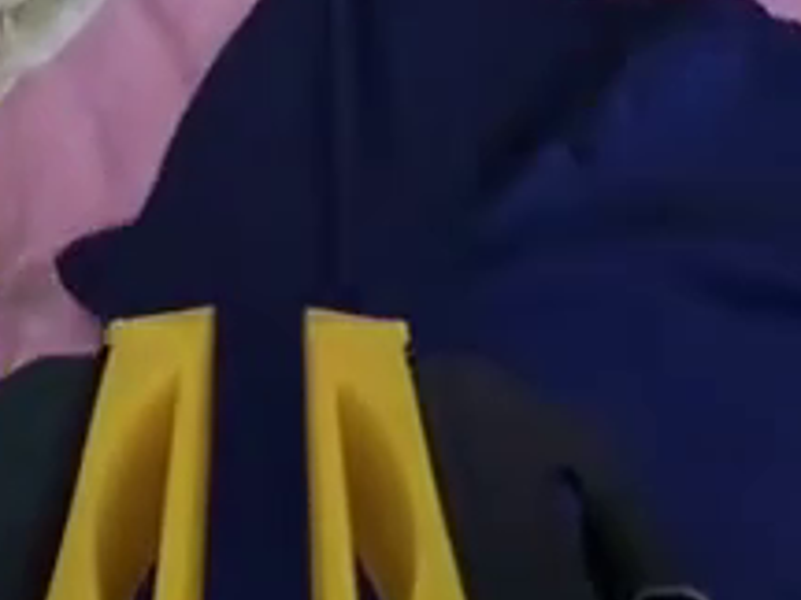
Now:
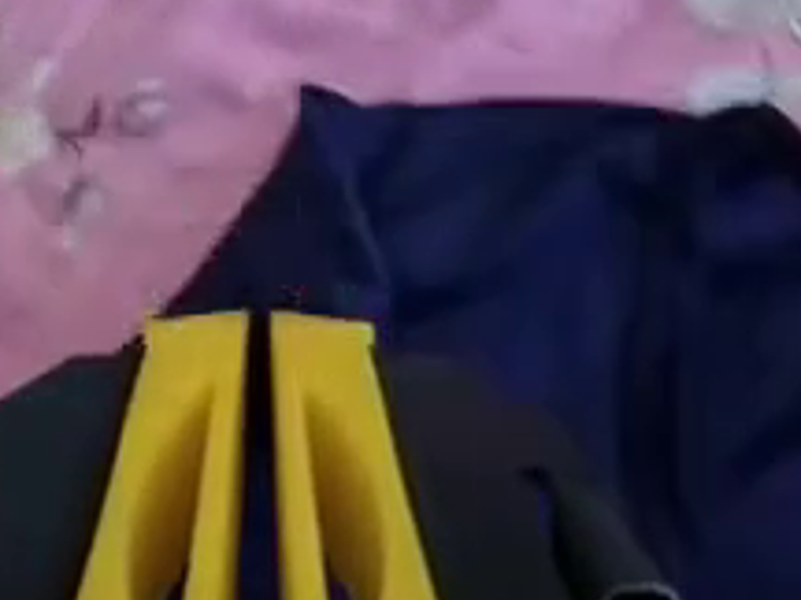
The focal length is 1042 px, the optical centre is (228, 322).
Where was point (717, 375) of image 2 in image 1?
out of view
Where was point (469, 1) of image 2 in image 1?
out of view
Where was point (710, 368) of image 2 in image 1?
out of view
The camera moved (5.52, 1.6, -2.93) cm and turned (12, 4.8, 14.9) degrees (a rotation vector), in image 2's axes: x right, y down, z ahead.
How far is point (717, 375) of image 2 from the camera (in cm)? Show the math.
Same point in image 1: out of view, so can't triangulate
Depth ≈ 20.3 cm
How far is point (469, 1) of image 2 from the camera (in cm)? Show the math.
Same point in image 1: out of view, so can't triangulate
Depth ≈ 27.8 cm
